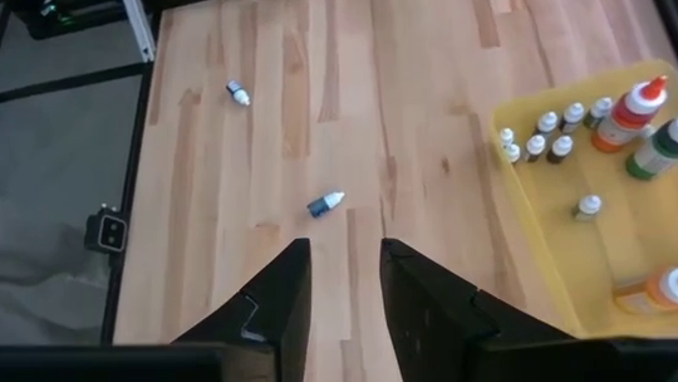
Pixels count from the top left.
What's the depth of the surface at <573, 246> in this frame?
around 45.7cm
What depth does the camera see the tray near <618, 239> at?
around 45.0cm
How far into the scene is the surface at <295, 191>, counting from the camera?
around 54.4cm
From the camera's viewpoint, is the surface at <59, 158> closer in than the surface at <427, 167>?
no
